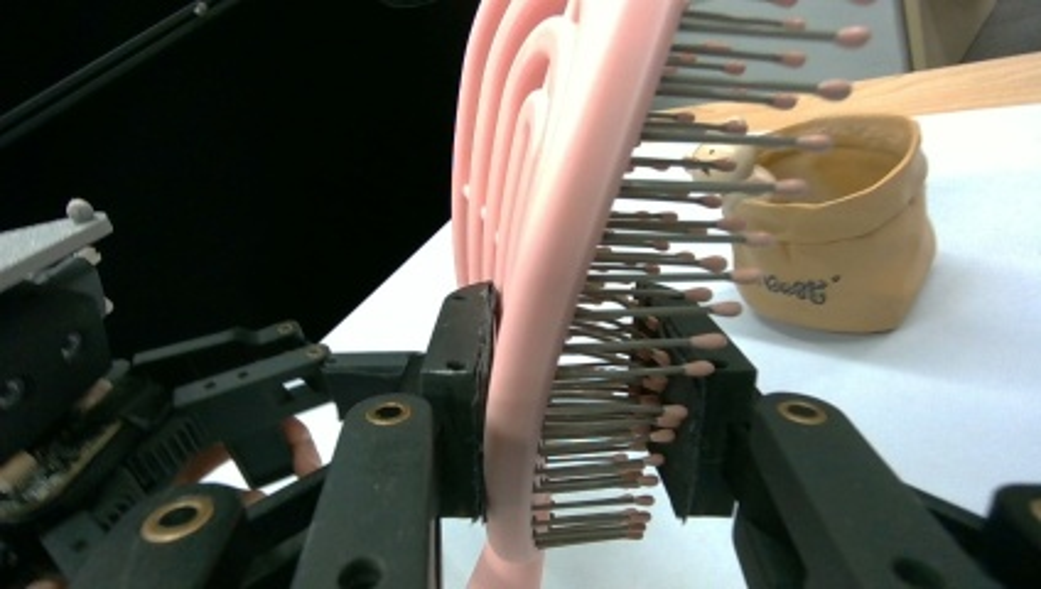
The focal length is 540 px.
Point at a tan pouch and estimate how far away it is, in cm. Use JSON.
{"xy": [848, 263], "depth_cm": 21.4}
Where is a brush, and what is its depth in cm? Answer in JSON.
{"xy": [568, 227], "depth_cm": 5.8}
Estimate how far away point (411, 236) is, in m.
1.420
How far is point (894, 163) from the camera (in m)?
0.230
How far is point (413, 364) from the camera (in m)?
0.174
